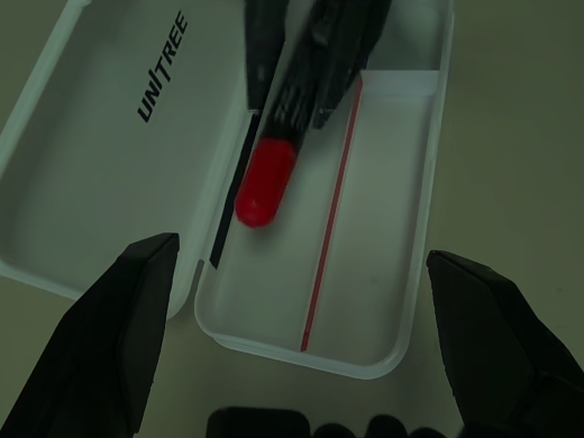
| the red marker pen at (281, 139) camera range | 7.3 inches |
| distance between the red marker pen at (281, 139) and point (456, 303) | 4.1 inches |
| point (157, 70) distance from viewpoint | 7.1 inches |
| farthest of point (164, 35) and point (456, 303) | Point (164, 35) |
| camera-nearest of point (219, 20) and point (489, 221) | Point (489, 221) |
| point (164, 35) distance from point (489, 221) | 6.1 inches |
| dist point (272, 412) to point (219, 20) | 7.7 inches |
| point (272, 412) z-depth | 2.5 inches |
